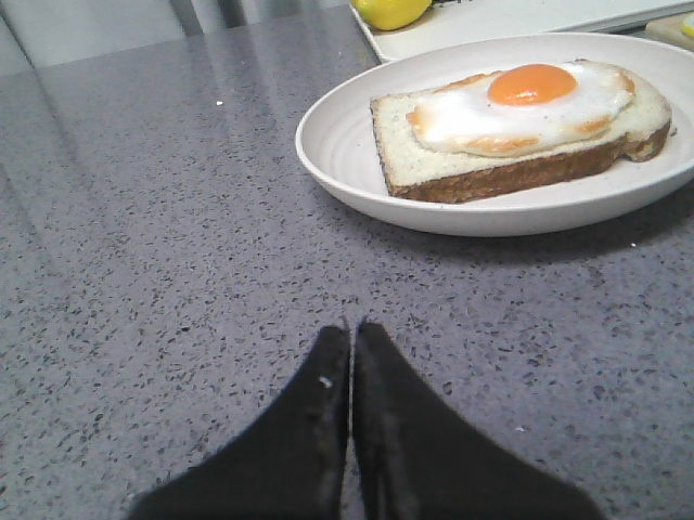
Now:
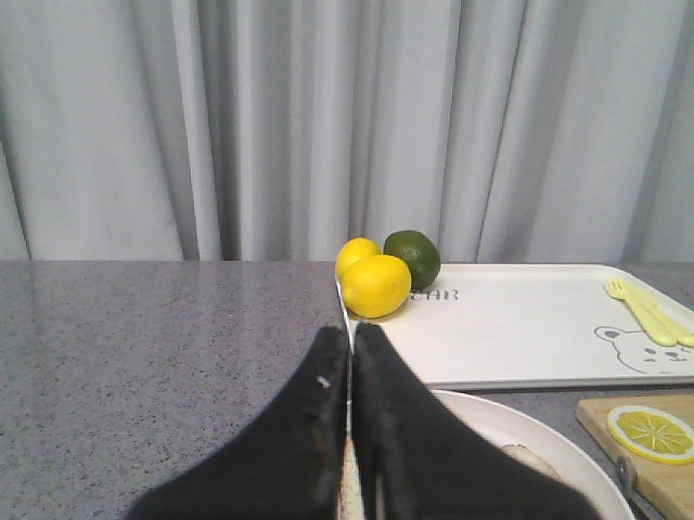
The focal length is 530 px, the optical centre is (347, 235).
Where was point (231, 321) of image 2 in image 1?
[244, 66]
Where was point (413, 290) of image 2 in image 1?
[441, 1]
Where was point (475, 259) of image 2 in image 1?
out of view
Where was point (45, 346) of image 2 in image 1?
[59, 119]
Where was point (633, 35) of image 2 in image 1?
out of view
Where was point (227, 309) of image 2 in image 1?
[238, 59]
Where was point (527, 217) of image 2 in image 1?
out of view
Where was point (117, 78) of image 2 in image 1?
out of view
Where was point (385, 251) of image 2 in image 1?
out of view
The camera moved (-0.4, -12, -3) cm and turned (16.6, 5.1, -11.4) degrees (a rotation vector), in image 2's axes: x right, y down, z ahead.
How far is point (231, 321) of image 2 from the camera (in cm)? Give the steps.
In image 1: (244, 66)
Lens distortion: small
Without the rotation = (244, 66) rotated by (-16.6, -5.1, 11.4) degrees = (220, 202)
Disparity in y = 202 - 321 = -119 px
Pixels from centre = 202 - 235 = -33 px
Depth = (focal length * move down - pixels from centre * move ahead) / disparity = (530 * (-12) - (-33) * (-3)) / (-119) = (-6360 - 99) / (-119) = -6459 / (-119) = 54.3 cm
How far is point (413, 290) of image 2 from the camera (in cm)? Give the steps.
In image 1: (441, 1)
Lens distortion: small
Without the rotation = (441, 1) rotated by (-16.6, -5.1, 11.4) degrees = (414, 185)
Disparity in y = 185 - 290 = -105 px
Pixels from centre = 185 - 235 = -50 px
Depth = (focal length * move down - pixels from centre * move ahead) / disparity = (530 * (-12) - (-50) * (-3)) / (-105) = (-6360 - 150) / (-105) = -6510 / (-105) = 62.0 cm
